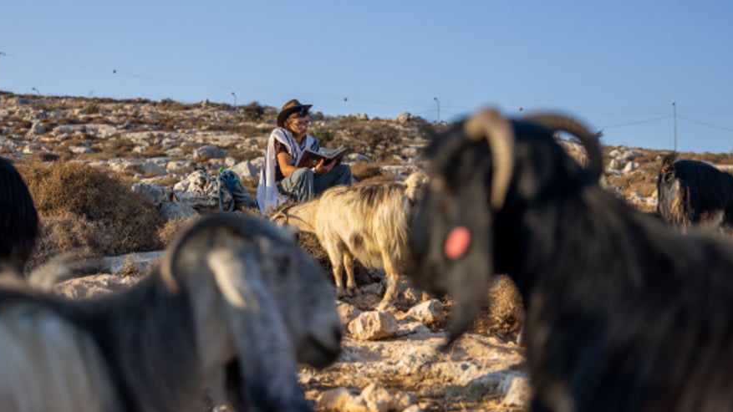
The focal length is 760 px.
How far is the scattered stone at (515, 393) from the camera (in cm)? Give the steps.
Edges: (516, 375), (516, 407)
True size ~ 22.3 cm
Size in pixels = 407 - 375 = 32 px
Depth = focal length * true size / size in pixels = 760 * 22.3 / 32 = 529.6 cm
